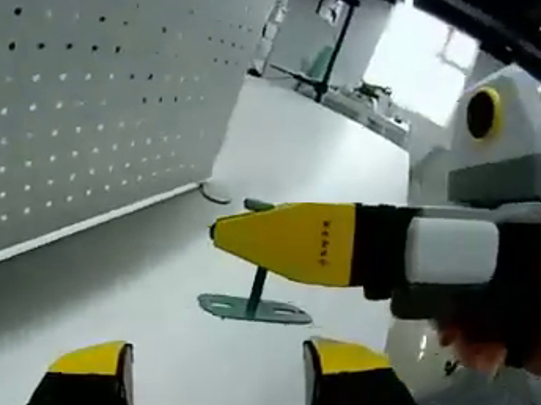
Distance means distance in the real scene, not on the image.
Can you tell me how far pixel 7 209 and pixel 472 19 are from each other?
18.948 ft

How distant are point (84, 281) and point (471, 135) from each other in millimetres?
330

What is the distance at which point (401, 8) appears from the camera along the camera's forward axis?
180.36 inches

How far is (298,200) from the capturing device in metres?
0.634

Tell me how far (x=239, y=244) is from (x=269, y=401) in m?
0.223

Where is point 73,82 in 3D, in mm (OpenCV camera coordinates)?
(-161, -100, 228)

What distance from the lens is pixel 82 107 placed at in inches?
9.93

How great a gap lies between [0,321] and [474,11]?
5.600m

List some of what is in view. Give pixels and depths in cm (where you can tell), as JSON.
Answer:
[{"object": "white table", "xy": [24, 335], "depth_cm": 20.2}, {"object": "green hook assembly", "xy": [252, 305]}]

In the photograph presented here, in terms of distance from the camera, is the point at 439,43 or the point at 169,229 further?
the point at 439,43

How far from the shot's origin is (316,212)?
10.4cm

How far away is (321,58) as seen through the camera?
2028 millimetres

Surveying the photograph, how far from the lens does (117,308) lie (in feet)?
0.902

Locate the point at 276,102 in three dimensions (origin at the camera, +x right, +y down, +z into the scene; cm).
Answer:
(3.1, -42.6, 139.0)

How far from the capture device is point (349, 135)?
1.412 metres

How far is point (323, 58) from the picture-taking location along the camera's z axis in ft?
6.654

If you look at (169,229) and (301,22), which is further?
(301,22)
